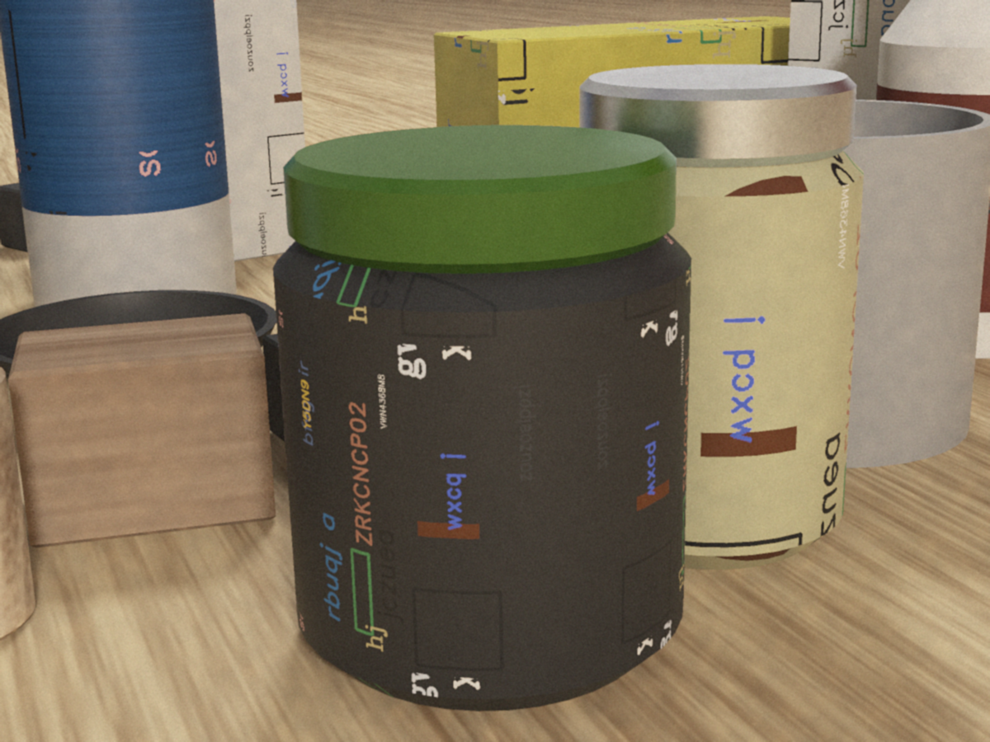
how far is the jar at x=485, y=408 from the block at x=141, y=429 in real life
A: 12.0 centimeters
B: 6.9 centimeters
Answer:
A
Is the jar at x=485, y=408 out past 10 centimeters from the camera?
A: Yes
B: No
Answer:
A
distance camera the block at x=141, y=429
A: 31.1 centimeters
B: 14.5 centimeters
Answer:
A
Checking: how far is the point at x=704, y=277 from my camera right now?
A: 78.1 centimeters
B: 27.1 centimeters
C: 46.0 centimeters
D: 132.5 centimeters
Answer:
B
distance camera the point at x=220, y=122
A: 51.2 centimeters
B: 19.5 centimeters
C: 31.6 centimeters
Answer:
A
Along the viewing direction, how far away is the point at x=220, y=212?
A: 23.8 centimeters
B: 51.4 centimeters
Answer:
B
Which has more distance from the camera: the point at x=639, y=603 or the point at x=21, y=110?
A: the point at x=639, y=603
B: the point at x=21, y=110
Answer:
B
